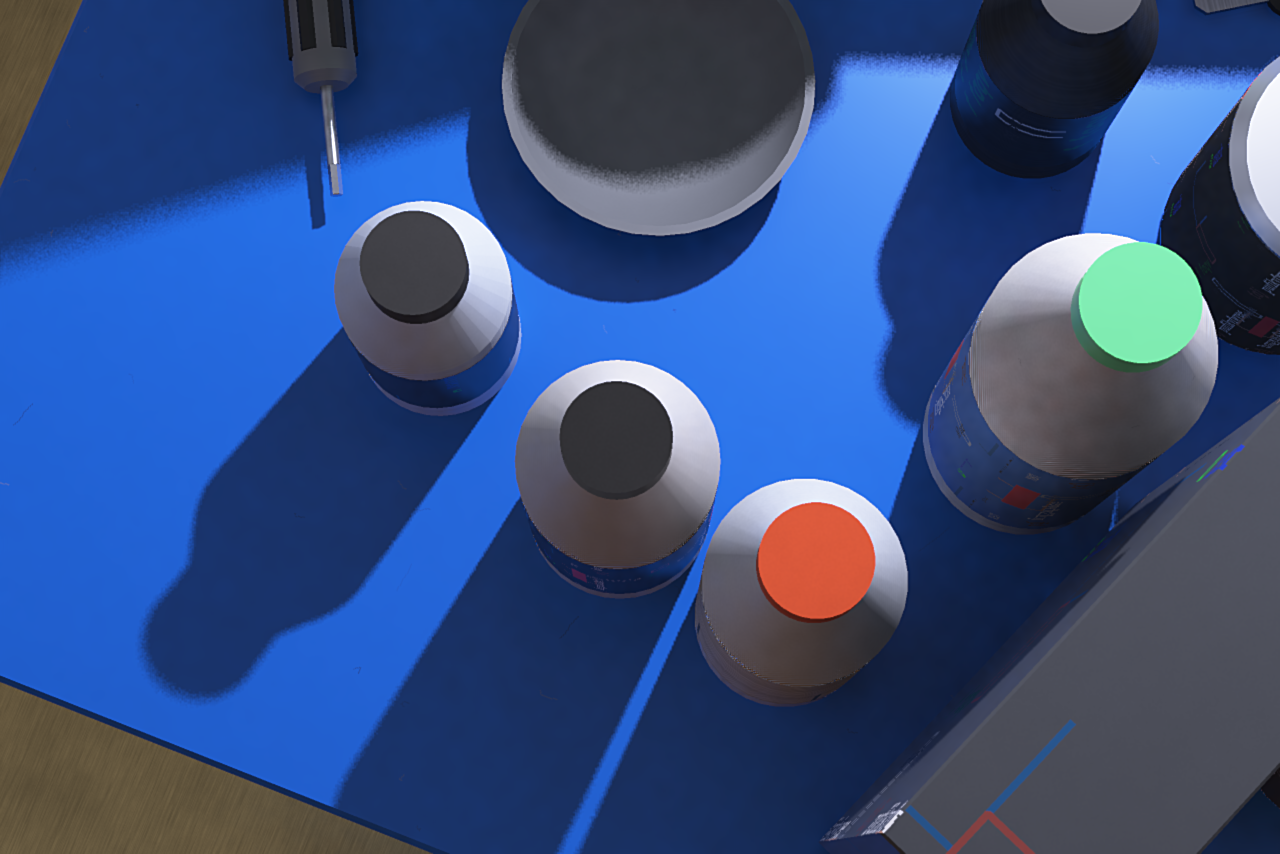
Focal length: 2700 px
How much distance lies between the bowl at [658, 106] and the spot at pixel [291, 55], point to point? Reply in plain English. Estimated: 11.8 centimeters.
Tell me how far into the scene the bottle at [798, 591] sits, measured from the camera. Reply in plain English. Roughly 68.9 centimeters from the viewpoint.
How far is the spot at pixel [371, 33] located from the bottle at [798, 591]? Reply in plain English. About 28.4 centimeters, straight-line.
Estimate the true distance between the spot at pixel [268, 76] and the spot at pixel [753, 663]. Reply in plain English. roughly 27.3 centimeters
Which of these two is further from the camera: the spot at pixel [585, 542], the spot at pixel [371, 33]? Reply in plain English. The spot at pixel [371, 33] lies farther out.
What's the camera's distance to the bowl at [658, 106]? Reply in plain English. Roughly 87.0 centimeters from the viewpoint.
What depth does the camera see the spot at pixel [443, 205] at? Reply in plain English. 79.2 centimeters.
